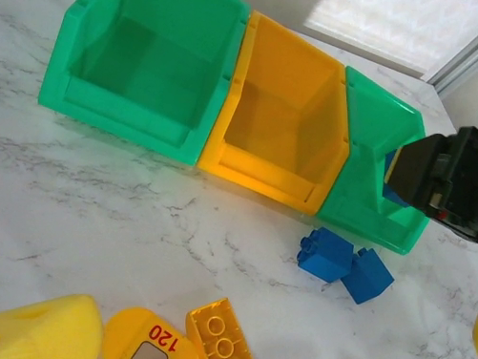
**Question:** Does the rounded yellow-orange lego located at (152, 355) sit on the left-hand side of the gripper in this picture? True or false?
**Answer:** True.

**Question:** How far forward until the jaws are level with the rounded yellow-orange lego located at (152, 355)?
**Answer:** 3.0 inches.

